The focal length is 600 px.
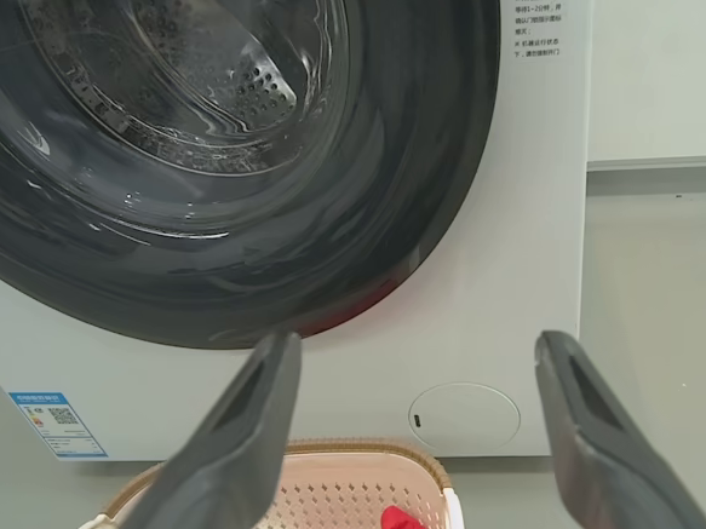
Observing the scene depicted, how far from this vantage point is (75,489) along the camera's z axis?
30.11 inches

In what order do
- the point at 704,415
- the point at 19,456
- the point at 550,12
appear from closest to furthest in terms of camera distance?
the point at 550,12
the point at 704,415
the point at 19,456

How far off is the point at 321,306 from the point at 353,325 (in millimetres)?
53

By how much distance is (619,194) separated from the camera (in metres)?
1.148

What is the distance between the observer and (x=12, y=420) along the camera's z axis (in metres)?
0.916

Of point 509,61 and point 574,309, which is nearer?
point 509,61

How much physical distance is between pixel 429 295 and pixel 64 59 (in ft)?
1.089

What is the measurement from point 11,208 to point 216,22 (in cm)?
22.1

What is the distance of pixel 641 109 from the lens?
0.993m

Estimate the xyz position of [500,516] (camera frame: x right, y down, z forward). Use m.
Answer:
(0.149, 0.256, 0.573)

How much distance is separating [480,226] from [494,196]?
0.027 meters

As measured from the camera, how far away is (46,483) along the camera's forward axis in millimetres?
786

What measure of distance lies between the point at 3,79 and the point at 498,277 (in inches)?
16.01

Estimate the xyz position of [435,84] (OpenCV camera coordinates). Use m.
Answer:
(0.053, -0.114, 0.394)

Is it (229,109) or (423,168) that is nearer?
(423,168)

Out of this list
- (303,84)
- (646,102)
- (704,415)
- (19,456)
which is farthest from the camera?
(646,102)

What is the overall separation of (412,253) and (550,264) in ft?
0.377

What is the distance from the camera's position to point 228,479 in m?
0.081

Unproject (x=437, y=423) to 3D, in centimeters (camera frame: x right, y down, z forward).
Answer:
(8.4, 15.8, 58.3)

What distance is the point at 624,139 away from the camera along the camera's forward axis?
1.026 meters

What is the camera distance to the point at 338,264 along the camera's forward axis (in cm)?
47.1

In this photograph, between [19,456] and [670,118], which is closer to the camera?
[19,456]

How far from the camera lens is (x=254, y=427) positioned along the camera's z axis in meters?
0.090
